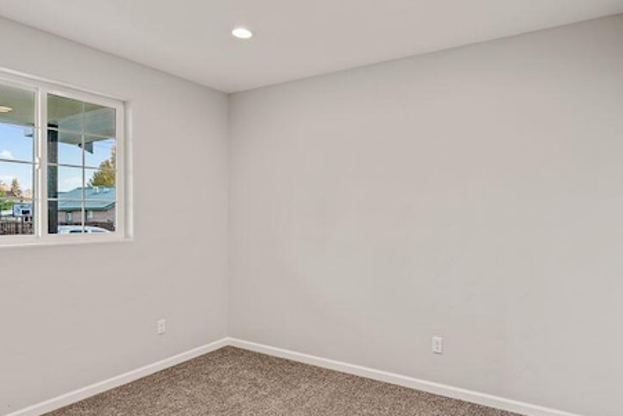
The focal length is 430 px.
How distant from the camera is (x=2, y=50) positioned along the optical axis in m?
2.92

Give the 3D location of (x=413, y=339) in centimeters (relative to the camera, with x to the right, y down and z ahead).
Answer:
(80, 103, 325)

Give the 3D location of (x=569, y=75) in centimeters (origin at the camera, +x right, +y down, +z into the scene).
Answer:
(165, -85, 261)

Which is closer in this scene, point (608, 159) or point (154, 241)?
point (608, 159)

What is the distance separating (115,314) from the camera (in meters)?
3.49

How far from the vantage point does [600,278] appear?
8.17 ft

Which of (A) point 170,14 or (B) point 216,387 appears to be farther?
(B) point 216,387

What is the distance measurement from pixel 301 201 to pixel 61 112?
1.95 m

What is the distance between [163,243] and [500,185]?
283cm

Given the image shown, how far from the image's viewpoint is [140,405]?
122 inches

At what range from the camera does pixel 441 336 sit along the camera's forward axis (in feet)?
10.2

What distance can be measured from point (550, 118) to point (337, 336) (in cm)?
238

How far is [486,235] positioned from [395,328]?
1041 mm

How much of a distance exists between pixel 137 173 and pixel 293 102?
57.9 inches

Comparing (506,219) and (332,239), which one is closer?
(506,219)

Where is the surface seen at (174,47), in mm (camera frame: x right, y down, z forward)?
(-998, -1184, 3314)

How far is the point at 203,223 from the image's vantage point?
4231 millimetres

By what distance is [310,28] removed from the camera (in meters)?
2.89

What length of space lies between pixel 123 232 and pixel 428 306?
2.53 m

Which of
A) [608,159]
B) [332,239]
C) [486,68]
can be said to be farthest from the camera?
[332,239]

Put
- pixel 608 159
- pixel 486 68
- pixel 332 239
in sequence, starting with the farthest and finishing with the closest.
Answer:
pixel 332 239 → pixel 486 68 → pixel 608 159

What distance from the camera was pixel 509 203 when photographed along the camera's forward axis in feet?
9.29

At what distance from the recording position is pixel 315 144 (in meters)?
3.84
